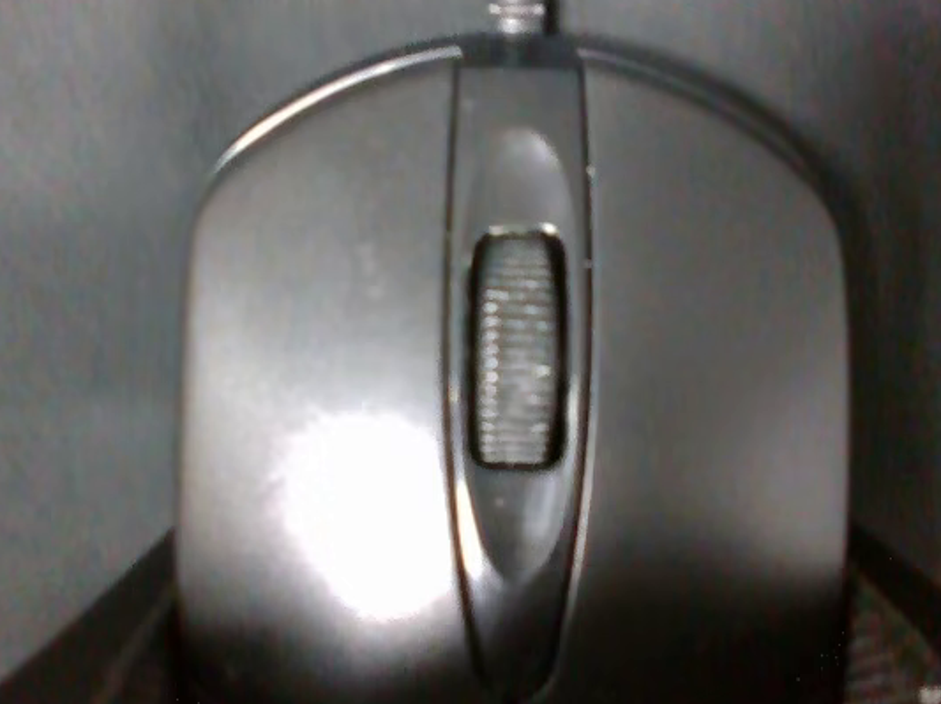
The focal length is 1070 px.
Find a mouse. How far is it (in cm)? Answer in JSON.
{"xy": [514, 394], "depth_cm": 9.0}
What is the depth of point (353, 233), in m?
0.09
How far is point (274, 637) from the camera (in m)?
0.09
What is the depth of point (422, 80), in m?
0.09
